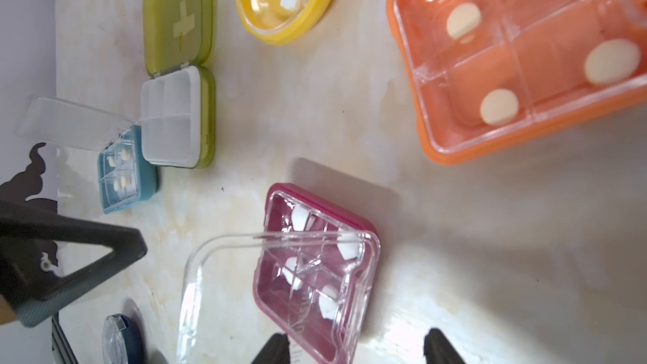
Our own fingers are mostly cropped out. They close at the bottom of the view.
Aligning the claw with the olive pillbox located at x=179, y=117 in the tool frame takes 5.3 inches to the left and 1.4 inches up.
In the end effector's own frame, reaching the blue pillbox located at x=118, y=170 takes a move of 9.8 inches to the left, 1.1 inches down and 8.2 inches forward.
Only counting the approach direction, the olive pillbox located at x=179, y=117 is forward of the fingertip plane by 5.9 inches.
